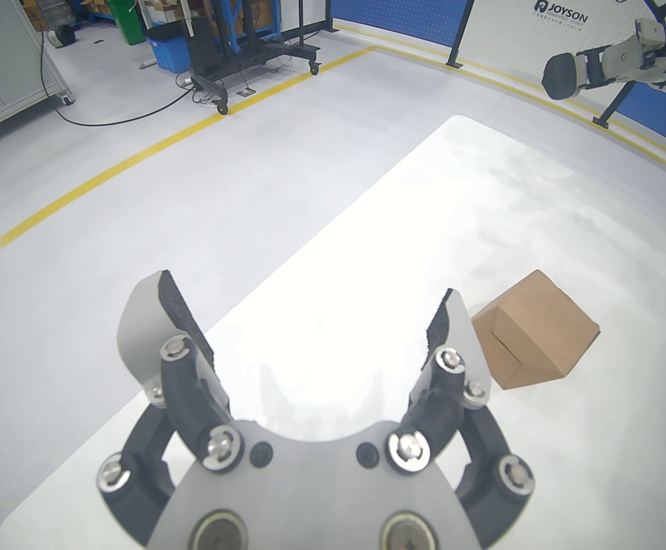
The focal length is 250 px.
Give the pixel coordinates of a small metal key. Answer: Not in frame.
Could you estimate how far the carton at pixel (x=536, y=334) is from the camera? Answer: About 8.6 inches.
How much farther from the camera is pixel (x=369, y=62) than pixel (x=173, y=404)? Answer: About 87.5 inches.
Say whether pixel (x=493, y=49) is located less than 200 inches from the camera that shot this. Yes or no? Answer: Yes.
